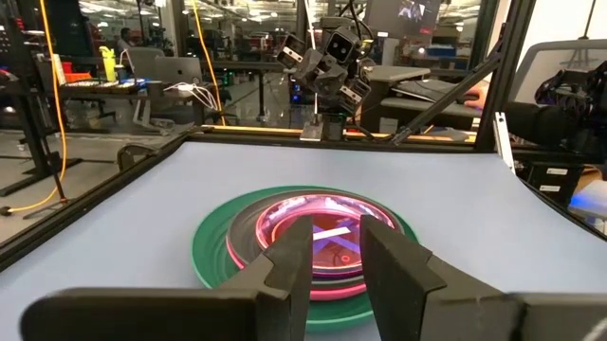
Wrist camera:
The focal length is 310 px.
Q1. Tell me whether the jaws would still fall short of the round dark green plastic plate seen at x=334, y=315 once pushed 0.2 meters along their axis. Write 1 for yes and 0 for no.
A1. 0

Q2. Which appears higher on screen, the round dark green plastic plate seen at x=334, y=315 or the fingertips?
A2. the fingertips

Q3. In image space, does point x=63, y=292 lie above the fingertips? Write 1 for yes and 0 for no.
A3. 0

